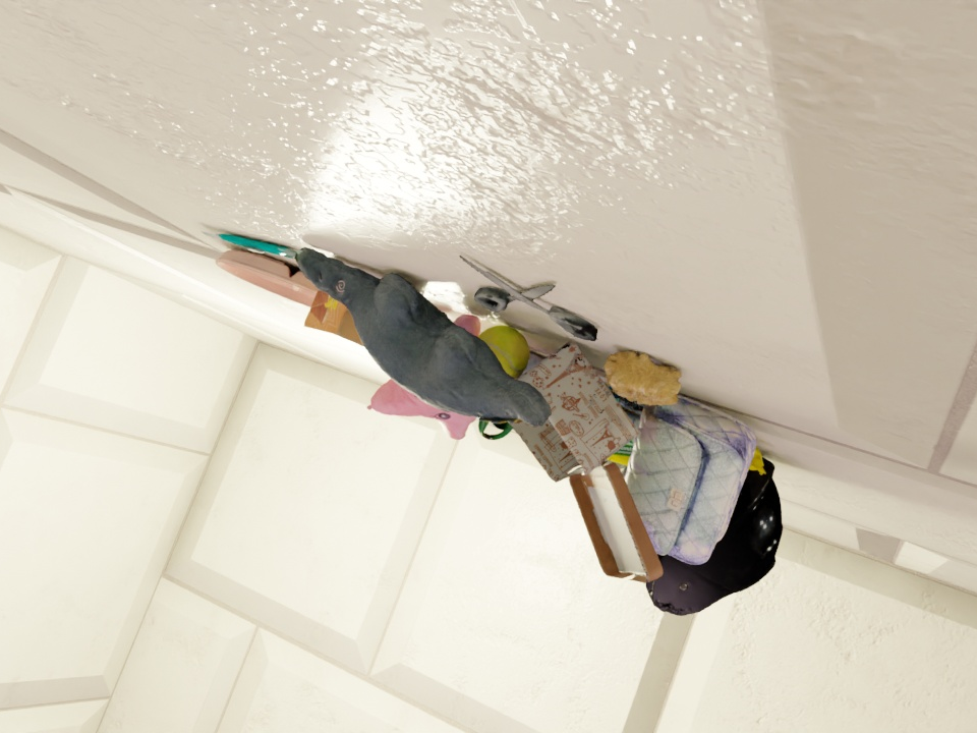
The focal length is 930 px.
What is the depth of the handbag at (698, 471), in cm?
110.2
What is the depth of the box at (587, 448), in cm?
105.9
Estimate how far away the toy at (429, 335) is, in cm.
99.9
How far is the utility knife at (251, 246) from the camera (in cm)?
113.8
